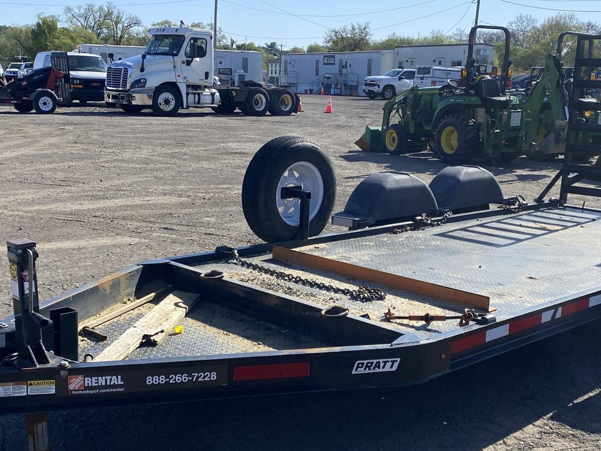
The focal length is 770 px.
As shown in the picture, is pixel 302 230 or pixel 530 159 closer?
pixel 302 230

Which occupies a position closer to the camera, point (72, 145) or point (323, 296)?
point (323, 296)

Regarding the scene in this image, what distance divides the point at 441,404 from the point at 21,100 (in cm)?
2467

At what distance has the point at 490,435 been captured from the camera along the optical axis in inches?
162

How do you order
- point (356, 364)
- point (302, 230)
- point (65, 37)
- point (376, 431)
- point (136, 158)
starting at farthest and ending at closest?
point (65, 37) > point (136, 158) > point (302, 230) > point (376, 431) > point (356, 364)

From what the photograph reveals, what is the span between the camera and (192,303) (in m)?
4.67

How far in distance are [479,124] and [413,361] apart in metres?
12.6

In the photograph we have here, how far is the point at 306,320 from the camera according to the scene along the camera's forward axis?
4110mm

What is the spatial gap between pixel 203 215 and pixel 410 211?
4002 mm

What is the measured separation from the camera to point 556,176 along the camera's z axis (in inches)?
316

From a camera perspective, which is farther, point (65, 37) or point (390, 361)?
point (65, 37)

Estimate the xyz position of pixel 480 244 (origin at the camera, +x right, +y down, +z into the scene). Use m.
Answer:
(1.42, 0.15, 6.03)

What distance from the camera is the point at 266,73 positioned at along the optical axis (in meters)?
64.2

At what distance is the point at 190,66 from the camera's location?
2738 centimetres

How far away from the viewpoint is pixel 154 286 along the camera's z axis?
488cm

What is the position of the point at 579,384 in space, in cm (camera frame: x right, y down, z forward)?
(178, 101, 481)

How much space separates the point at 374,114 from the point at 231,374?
31.7 meters

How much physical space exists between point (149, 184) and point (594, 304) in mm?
8971

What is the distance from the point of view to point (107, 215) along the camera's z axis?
32.5ft

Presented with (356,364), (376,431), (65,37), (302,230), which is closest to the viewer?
(356,364)

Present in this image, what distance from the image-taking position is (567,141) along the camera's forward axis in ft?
26.6

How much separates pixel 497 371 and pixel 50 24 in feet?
251

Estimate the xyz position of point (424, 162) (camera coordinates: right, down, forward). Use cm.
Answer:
(267, -134, 1653)
